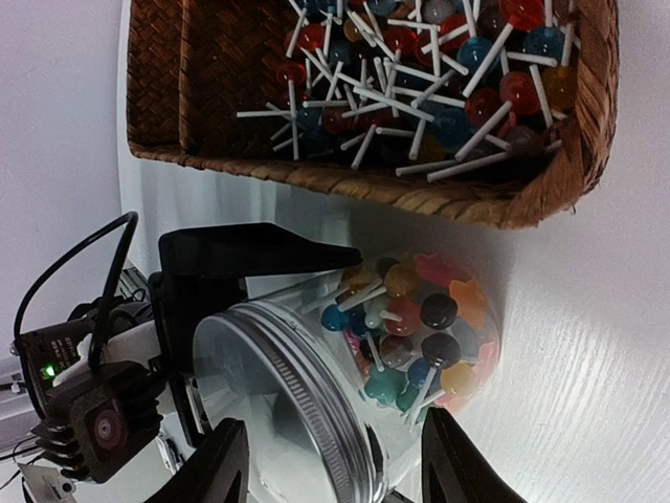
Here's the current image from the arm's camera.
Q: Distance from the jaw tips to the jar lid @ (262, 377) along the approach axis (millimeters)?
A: 18 millimeters.
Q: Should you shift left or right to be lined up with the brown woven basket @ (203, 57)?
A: Left.
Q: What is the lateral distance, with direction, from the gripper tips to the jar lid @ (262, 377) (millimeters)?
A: 19 millimeters left.
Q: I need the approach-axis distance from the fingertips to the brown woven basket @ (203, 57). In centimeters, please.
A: 10.4 centimeters.
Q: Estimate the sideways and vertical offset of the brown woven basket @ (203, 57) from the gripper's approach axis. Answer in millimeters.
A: 54 millimeters left / 105 millimeters up.
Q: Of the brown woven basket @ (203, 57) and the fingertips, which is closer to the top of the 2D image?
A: The brown woven basket @ (203, 57).
